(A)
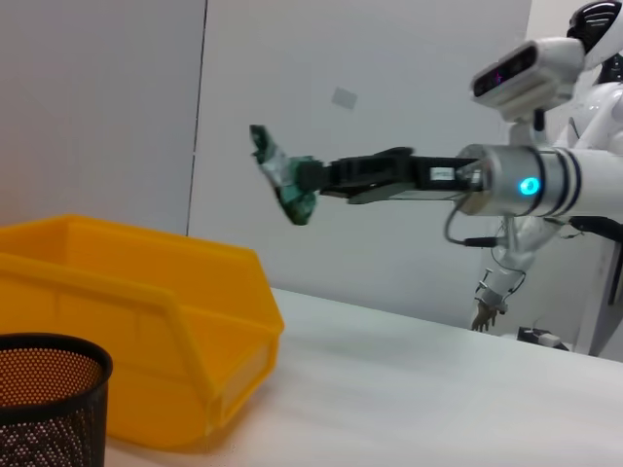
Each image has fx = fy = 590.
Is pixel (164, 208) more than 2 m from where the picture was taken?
no
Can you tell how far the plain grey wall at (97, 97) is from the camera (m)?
0.597 m
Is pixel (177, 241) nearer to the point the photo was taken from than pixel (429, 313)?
yes
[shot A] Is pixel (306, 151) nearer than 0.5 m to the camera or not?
no
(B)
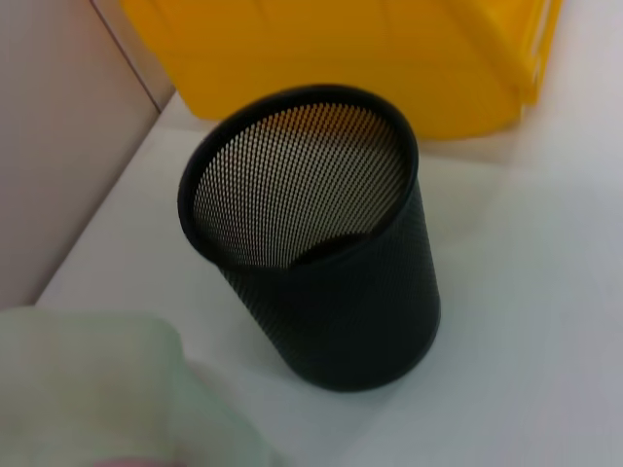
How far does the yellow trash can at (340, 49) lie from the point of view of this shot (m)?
0.284 m
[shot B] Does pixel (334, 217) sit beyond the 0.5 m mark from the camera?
no
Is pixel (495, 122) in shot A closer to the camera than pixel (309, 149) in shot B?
no
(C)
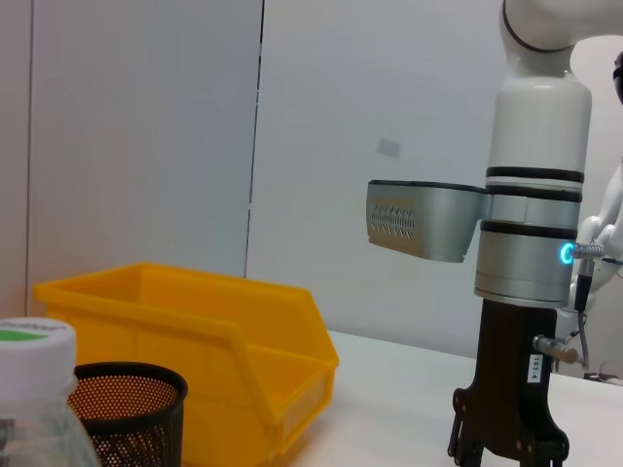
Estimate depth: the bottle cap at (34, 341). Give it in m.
0.171 m
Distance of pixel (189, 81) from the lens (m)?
0.685 m
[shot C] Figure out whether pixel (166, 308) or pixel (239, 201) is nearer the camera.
pixel (166, 308)
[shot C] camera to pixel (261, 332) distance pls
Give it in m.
0.548 m
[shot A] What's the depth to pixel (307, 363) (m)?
0.584 m
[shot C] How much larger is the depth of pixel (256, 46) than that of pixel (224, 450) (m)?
0.396 m
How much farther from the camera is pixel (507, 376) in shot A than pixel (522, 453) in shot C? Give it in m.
0.227 m
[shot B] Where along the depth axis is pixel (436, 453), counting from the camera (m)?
0.235 m
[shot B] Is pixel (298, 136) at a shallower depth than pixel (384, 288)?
no
